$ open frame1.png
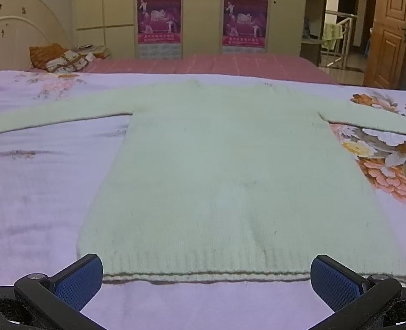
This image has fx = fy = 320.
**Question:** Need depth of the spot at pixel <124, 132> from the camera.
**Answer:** 531 mm.

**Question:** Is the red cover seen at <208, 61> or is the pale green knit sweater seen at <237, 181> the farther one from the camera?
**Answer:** The red cover.

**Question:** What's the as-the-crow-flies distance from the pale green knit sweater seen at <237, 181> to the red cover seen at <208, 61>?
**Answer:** 1747 mm.

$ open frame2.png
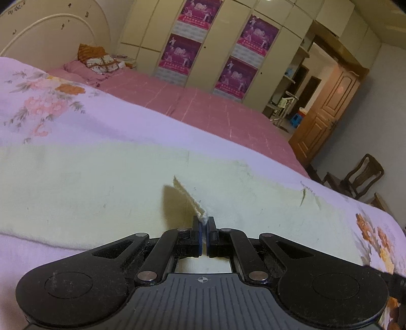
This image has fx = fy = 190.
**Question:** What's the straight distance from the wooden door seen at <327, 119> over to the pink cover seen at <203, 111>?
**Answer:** 2438 mm.

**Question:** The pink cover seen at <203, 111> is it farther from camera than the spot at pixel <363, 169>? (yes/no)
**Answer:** No.

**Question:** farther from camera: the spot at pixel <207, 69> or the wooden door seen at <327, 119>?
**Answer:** The wooden door seen at <327, 119>.

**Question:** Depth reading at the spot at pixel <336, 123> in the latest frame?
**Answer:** 2250 mm.

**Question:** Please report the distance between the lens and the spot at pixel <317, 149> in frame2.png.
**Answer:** 2588 mm.

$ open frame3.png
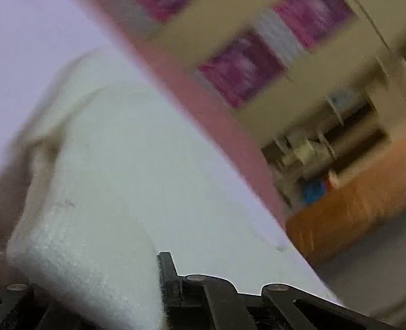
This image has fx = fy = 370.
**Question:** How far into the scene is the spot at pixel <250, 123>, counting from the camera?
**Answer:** 2627 mm.

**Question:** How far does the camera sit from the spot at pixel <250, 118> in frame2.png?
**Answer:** 1560 mm.

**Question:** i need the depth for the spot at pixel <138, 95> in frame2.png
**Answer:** 1118 mm.

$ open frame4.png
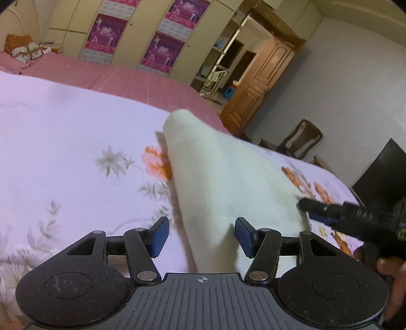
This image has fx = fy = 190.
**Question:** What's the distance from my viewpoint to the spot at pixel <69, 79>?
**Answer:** 871 mm.

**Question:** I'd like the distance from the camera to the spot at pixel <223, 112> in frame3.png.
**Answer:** 2019 mm.

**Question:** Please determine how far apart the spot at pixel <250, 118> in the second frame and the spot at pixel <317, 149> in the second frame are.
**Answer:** 1737 mm.

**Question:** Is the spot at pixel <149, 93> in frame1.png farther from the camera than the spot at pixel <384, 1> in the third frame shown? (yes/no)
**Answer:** No.

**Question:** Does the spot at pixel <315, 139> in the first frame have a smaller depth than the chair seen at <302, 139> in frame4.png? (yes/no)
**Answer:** Yes.

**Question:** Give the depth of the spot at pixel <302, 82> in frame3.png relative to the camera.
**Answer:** 2468 mm.

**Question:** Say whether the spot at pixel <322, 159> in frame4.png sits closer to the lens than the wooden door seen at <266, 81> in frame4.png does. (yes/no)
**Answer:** Yes.

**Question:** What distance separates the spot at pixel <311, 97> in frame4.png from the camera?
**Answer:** 2164 mm.

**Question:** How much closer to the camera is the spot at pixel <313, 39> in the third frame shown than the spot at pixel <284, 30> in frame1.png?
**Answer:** 377 mm.

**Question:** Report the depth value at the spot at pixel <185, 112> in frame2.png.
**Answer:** 1057 mm.

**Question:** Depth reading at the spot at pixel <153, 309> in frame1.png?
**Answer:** 251 mm.

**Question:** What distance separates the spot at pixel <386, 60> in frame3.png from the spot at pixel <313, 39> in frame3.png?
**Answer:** 743 mm.

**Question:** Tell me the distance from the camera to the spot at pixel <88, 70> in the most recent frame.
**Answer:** 1117 mm.

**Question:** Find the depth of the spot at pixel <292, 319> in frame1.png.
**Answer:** 242 mm.

